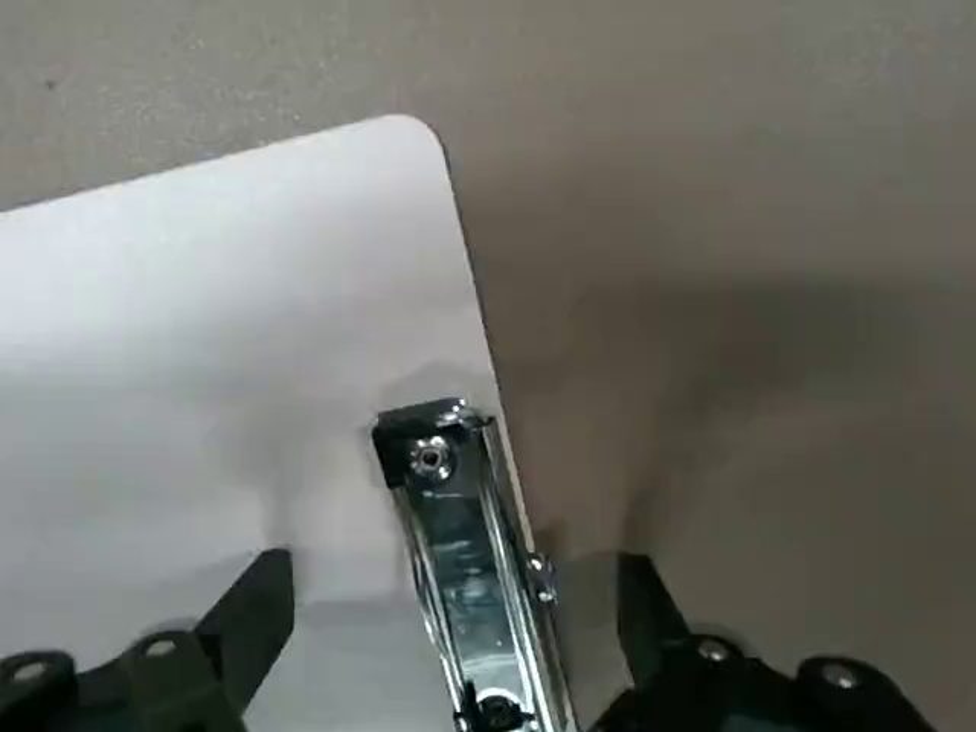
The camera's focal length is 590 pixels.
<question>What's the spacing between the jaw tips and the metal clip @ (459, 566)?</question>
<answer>1.9 centimeters</answer>
